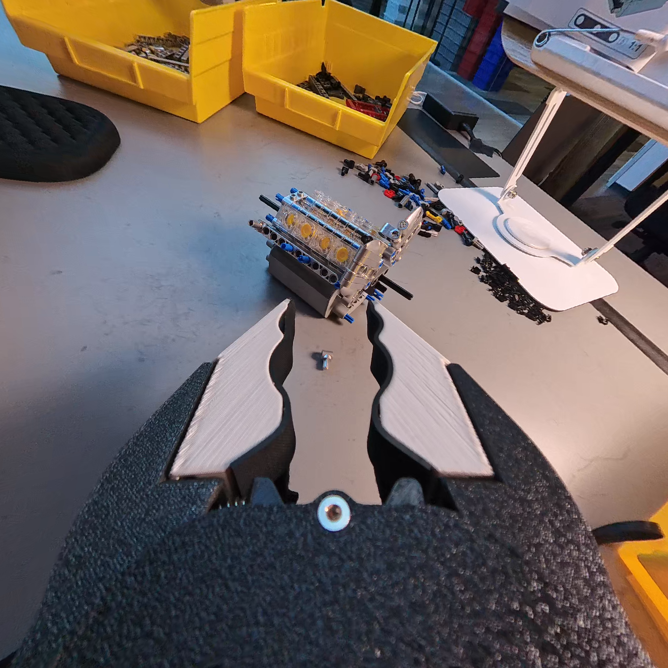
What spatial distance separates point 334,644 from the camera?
0.038 meters

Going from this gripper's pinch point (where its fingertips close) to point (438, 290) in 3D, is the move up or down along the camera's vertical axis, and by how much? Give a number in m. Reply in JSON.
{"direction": "up", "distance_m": 0.030}

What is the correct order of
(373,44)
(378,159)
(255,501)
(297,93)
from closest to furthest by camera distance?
(255,501)
(297,93)
(378,159)
(373,44)

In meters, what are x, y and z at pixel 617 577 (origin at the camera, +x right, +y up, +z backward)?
(0.173, -0.149, -0.171)

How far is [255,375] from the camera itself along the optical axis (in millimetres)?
89

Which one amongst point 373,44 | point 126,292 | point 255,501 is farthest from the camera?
point 373,44

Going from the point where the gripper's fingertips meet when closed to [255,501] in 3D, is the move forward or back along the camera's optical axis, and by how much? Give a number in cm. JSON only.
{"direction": "back", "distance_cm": 9.6}

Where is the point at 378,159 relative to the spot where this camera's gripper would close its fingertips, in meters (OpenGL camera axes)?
(0.066, 0.245, -0.265)

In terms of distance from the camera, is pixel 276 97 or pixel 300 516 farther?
pixel 276 97

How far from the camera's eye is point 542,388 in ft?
0.793

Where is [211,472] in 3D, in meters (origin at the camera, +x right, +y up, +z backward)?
(-0.027, -0.031, -0.062)

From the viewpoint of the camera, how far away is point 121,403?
166 millimetres

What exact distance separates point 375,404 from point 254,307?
0.169 meters

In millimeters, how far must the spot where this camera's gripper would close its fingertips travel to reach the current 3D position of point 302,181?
259

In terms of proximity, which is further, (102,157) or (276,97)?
(276,97)

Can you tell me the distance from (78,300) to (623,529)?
36.9 cm

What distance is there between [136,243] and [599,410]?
1.371 feet

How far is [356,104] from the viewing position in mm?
496

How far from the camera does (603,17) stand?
0.752 feet

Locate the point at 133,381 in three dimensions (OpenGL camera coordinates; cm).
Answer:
(-12.4, -3.0, -17.4)

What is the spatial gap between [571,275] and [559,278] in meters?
0.026

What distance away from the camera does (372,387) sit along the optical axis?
0.681 ft

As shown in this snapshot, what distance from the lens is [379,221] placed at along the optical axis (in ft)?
1.082

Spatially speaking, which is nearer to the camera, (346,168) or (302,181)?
(302,181)

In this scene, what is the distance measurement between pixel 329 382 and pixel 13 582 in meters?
0.172

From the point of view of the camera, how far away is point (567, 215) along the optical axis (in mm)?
455

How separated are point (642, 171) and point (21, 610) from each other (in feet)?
13.758
